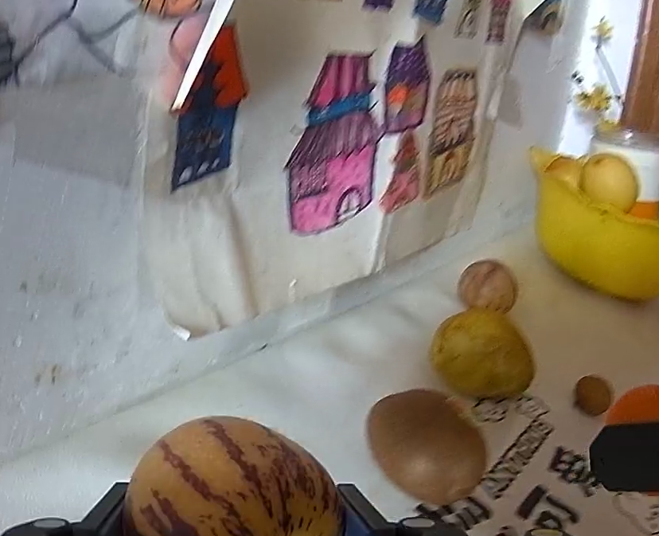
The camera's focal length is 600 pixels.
In terms of distance to the camera, which is greater: point [231, 306] or point [527, 262]?
Point [527, 262].

Is it point [567, 15] or point [397, 98] that's farther from the camera?
Point [567, 15].

Depth of point [342, 326] from the viewer, in centimeters?
41.4 cm.

In this image, is point [555, 272] over 30 cm away from the camera?
Yes.

Now find how far point [231, 306] is from point [178, 214]. Give it in centimeters.
5.6 cm.

What is the distance between point [342, 326] and point [567, 15], measured point to point, in centimeters?
44.5 cm.

What depth would a depth sensor at the camera report for point [178, 214], in centimeters?
28.2 cm.

